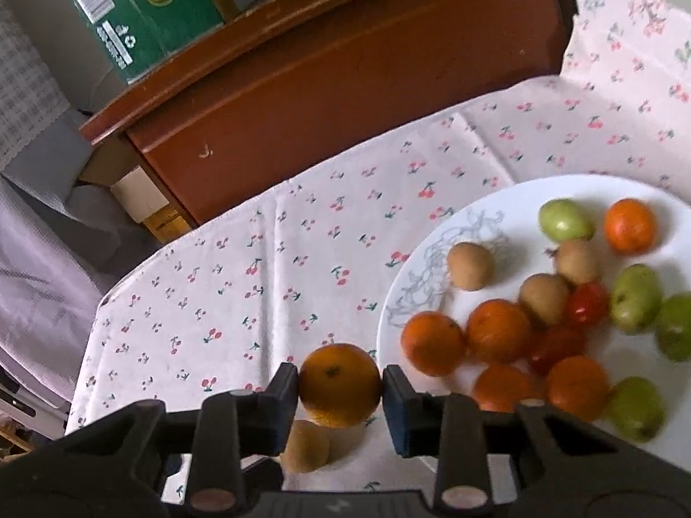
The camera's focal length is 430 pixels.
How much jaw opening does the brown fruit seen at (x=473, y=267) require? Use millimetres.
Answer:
About 26mm.
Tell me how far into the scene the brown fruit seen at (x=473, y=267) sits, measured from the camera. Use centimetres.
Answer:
About 22.1cm.
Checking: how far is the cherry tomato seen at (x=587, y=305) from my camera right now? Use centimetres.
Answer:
About 17.1cm.
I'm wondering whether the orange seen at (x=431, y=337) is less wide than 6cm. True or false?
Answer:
True.
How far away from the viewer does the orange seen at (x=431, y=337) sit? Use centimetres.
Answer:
About 19.2cm.
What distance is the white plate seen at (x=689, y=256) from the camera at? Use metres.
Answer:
About 0.172m.
